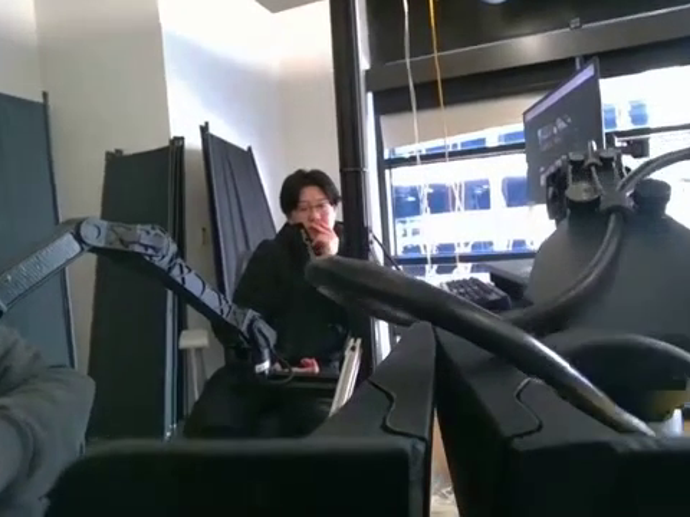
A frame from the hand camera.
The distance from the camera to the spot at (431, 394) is 0.07 metres.
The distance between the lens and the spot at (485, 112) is 3.40 metres.
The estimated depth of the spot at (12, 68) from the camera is 2.88 metres.
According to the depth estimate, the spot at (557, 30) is 3.10 metres from the camera.
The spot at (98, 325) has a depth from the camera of 2.80 metres.
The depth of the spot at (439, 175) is 3.59 metres.
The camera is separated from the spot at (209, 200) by 2.80 metres.
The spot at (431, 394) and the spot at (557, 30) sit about 3.73 metres from each other.
